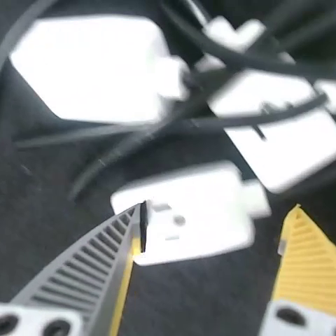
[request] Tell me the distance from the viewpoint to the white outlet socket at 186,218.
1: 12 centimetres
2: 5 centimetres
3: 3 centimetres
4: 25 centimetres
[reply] 1: 12 centimetres
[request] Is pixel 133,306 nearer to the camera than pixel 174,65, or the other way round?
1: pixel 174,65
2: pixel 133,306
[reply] 1: pixel 174,65
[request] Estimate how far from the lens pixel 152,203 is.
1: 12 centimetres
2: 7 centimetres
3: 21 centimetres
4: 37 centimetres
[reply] 1: 12 centimetres
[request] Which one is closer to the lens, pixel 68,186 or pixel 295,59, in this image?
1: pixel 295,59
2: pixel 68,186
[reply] 1: pixel 295,59
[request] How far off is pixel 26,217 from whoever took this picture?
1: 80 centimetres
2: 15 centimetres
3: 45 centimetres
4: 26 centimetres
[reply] 2: 15 centimetres
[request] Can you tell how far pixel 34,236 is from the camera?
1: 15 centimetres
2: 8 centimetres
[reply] 1: 15 centimetres
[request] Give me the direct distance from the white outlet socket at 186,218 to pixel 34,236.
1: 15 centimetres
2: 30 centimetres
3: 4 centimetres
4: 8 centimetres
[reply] 4: 8 centimetres
